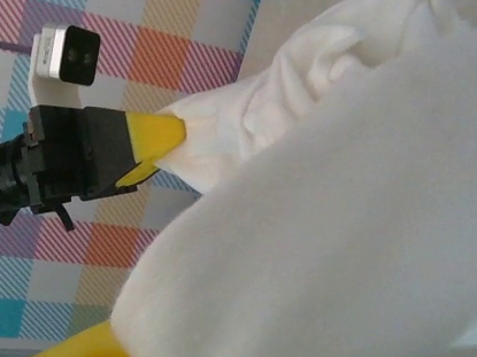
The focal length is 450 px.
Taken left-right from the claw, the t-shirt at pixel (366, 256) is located 3.3 cm to the right.
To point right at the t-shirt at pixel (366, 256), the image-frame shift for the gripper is up.
